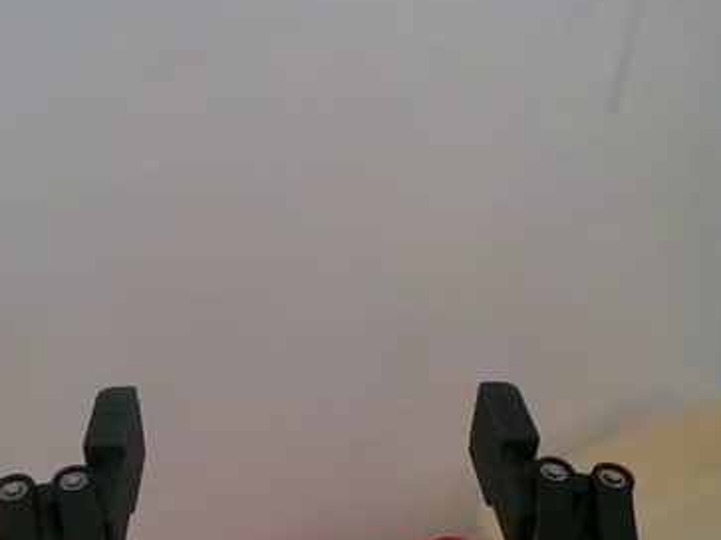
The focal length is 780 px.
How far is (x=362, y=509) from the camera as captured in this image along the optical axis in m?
0.533

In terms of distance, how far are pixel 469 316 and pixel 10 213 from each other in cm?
31.3

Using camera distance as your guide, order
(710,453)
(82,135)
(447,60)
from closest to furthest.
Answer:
(82,135) < (447,60) < (710,453)

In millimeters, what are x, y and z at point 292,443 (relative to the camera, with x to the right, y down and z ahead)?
(-41, 106, 470)

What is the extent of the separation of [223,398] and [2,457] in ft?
0.401

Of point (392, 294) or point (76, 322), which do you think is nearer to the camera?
point (76, 322)

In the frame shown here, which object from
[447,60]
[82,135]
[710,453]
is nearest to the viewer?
[82,135]

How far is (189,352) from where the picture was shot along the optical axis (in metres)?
0.401

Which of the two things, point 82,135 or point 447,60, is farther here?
point 447,60

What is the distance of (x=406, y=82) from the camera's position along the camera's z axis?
44.6 cm

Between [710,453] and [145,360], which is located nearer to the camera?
[145,360]

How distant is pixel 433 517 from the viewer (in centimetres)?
58.1

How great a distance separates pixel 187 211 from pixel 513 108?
230 mm

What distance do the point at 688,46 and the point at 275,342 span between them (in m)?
0.396

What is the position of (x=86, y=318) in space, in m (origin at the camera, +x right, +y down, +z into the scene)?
(-0.128, 0.023, 0.357)

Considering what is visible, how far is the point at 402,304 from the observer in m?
0.497

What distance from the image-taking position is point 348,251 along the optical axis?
456 millimetres

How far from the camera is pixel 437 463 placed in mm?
567

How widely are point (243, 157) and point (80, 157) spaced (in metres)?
0.084

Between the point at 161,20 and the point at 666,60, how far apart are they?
39.6 centimetres

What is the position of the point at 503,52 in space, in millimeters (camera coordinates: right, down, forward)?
(84, -129, 486)

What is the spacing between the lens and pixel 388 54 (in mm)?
432

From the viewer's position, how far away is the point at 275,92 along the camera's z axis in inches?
15.52
